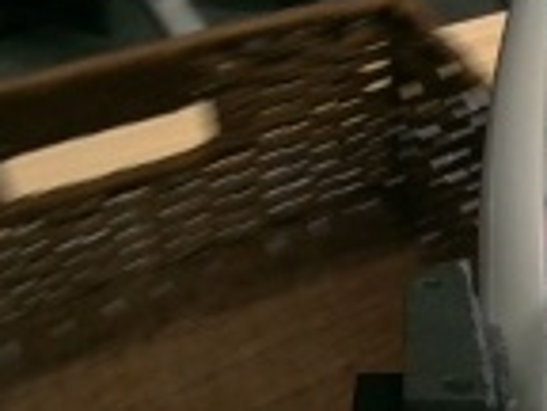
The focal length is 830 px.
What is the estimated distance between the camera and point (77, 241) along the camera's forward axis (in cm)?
36.8

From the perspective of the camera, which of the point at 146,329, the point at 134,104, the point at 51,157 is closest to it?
the point at 134,104

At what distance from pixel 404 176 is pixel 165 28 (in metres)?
1.490

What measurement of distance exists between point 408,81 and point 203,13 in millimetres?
1581

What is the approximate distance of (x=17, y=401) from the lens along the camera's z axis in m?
0.356

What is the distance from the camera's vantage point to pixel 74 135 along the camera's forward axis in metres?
0.334

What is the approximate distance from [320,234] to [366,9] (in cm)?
11.6

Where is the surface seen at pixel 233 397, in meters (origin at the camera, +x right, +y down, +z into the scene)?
(-0.016, 0.081, 0.351)

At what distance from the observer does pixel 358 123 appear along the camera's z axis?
1.288ft

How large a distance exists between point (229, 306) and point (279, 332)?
0.027m

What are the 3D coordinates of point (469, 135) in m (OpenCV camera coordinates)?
(0.080, -0.029, 0.334)

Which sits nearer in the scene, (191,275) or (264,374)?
(264,374)

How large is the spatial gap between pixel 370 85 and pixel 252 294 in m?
0.111

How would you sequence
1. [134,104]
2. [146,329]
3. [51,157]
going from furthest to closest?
1. [51,157]
2. [146,329]
3. [134,104]

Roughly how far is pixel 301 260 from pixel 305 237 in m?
0.015

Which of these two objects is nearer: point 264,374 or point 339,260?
point 264,374

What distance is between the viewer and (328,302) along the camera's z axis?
1.263 ft

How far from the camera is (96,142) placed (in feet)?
1.620

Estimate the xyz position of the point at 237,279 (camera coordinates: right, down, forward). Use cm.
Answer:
(-1.6, 3.5, 39.7)

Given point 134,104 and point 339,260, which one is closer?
point 134,104

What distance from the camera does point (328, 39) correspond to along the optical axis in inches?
14.03

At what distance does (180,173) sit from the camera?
1.205 feet

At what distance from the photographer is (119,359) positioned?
1.208 feet
